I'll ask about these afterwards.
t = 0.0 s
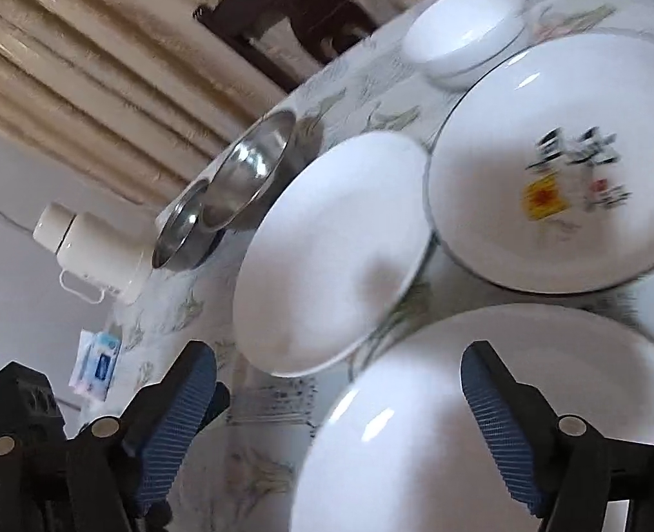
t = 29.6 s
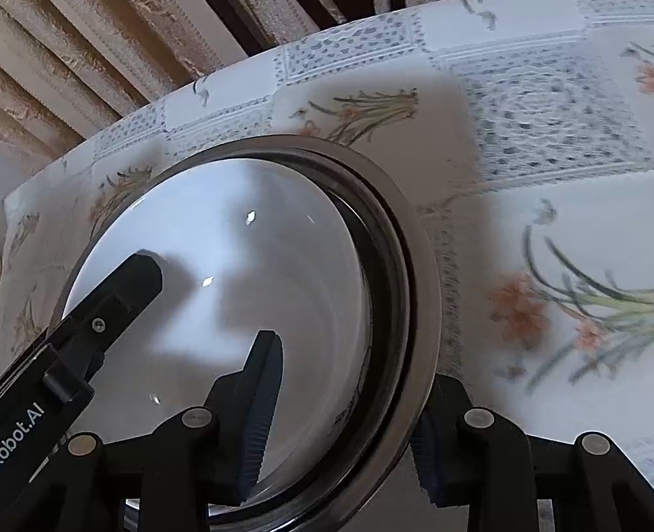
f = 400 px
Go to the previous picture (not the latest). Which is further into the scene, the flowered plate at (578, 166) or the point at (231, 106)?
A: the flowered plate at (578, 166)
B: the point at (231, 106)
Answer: B: the point at (231, 106)
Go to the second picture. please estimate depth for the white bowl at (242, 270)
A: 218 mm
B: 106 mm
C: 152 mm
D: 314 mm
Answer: C: 152 mm
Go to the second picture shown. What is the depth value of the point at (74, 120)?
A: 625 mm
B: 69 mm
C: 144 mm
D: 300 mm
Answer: A: 625 mm
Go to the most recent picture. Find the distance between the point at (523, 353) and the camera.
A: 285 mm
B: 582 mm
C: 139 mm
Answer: C: 139 mm
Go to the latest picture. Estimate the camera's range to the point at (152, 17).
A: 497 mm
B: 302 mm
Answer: A: 497 mm
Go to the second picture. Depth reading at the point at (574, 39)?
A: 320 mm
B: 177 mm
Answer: B: 177 mm
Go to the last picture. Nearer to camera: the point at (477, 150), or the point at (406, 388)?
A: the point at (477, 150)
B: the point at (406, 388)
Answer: B: the point at (406, 388)
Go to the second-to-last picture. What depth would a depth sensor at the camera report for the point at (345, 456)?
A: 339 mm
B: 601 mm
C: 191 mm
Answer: C: 191 mm
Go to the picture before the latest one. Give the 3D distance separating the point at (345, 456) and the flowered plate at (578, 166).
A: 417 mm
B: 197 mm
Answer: B: 197 mm
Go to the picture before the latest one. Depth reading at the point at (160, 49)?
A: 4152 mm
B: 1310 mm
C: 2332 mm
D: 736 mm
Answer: D: 736 mm
